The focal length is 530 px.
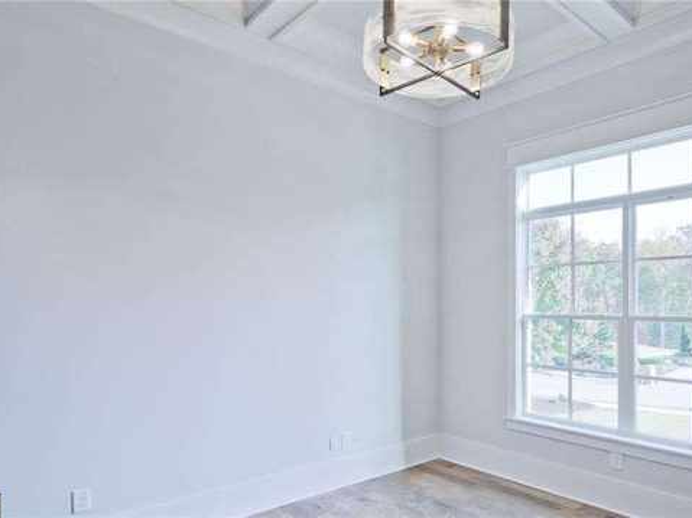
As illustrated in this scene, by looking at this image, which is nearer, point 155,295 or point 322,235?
point 155,295

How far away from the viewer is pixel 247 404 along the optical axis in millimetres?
3351

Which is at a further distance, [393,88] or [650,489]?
[650,489]

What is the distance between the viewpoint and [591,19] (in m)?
3.04

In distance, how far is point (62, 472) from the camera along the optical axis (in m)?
2.73

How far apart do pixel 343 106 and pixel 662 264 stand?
2.42 meters

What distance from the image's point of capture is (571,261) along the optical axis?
363 centimetres

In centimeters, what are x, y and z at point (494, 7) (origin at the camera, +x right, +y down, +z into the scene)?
(54, -92, 190)

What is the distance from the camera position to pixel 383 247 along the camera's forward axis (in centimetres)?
413

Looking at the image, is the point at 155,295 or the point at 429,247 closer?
the point at 155,295

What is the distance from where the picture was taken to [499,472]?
12.7 feet

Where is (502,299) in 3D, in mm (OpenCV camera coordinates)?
(1195, 310, 3969)

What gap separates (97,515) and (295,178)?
224 cm

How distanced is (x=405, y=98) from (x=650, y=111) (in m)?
1.83

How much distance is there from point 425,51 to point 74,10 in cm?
194

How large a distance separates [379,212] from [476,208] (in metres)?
0.80

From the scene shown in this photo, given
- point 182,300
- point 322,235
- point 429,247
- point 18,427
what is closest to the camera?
point 18,427

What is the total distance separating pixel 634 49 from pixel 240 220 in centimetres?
268

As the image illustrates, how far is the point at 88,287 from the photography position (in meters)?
2.83

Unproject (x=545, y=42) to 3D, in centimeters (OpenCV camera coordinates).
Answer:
(138, -150, 358)

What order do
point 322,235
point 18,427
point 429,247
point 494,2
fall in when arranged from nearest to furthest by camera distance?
point 494,2
point 18,427
point 322,235
point 429,247

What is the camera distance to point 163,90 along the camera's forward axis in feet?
10.2

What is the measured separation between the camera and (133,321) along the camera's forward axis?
2952 millimetres
